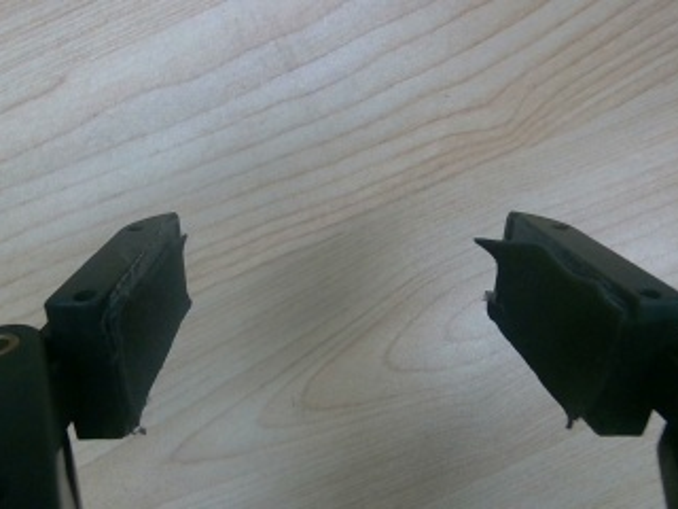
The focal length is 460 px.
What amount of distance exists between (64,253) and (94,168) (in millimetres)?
30

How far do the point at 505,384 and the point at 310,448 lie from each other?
0.07 metres

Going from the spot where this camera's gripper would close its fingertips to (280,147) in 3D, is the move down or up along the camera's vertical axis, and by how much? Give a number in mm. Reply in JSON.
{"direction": "up", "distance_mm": 31}

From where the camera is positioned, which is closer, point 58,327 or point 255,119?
point 58,327

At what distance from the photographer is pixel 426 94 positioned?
0.15 meters

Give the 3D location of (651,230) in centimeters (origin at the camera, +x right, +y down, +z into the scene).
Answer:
(10.3, -0.8, 15.8)

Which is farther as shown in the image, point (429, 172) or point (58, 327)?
point (429, 172)

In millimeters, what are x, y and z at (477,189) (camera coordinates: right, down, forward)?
(45, -21, 155)

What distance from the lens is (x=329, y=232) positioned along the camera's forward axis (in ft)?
0.50

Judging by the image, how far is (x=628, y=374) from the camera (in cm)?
7.6

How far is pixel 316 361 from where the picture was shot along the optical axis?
0.494 feet

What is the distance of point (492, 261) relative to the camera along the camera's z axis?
15.5 cm

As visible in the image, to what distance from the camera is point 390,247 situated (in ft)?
0.50

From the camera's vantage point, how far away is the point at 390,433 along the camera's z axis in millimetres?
151

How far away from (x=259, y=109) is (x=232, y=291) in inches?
2.41

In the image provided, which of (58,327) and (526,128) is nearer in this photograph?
(58,327)

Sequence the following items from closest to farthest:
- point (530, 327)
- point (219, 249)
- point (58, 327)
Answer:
1. point (58, 327)
2. point (530, 327)
3. point (219, 249)

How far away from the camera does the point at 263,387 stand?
0.15 m

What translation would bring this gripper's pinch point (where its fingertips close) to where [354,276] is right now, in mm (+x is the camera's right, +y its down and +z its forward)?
(7, 12, 44)

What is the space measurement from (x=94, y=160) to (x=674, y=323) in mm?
158

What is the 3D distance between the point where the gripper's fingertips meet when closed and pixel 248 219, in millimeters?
51

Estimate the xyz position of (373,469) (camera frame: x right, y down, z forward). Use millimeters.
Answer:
(11, 70, 151)

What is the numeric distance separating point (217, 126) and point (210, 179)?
1.8 centimetres

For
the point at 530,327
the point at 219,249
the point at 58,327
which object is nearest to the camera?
the point at 58,327

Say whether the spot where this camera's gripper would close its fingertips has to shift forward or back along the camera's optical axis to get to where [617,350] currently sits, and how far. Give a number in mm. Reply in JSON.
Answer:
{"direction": "back", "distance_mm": 33}

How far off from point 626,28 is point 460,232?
8.8cm

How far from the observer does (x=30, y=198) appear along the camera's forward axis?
0.481 ft
